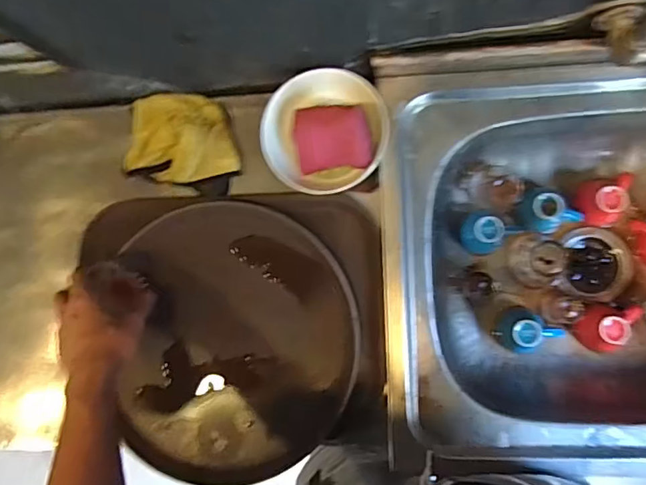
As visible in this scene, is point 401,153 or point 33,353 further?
point 33,353

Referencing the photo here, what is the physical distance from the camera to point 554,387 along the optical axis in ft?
2.35

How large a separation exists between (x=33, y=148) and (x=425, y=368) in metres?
0.65

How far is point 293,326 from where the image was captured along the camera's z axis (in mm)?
689

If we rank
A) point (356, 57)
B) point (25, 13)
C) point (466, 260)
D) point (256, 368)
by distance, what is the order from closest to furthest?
point (25, 13) → point (356, 57) → point (256, 368) → point (466, 260)

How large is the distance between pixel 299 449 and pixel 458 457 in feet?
0.62

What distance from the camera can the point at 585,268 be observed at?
2.445 feet

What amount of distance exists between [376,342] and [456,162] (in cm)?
27.4

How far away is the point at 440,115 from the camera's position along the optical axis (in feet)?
2.10

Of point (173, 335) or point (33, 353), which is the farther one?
point (33, 353)

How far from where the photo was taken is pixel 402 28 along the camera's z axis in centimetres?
53.9

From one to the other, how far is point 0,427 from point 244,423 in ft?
1.14

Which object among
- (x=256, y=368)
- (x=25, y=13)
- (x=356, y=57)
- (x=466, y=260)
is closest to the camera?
(x=25, y=13)

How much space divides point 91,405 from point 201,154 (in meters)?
0.33

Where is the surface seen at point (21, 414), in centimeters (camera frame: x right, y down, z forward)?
(-41.8, 23.9, 75.6)

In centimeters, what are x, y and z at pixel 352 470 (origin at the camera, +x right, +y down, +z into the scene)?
(3.7, 28.8, 65.9)

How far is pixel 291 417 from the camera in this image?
64.4cm

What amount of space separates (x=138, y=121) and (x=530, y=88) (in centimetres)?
51.1

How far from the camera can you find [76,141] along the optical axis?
83.7cm

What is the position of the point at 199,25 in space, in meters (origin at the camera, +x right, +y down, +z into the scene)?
(-0.125, -0.221, 0.540)

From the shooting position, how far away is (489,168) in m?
0.74

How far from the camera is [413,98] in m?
0.64

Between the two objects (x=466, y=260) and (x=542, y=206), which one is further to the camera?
(x=466, y=260)
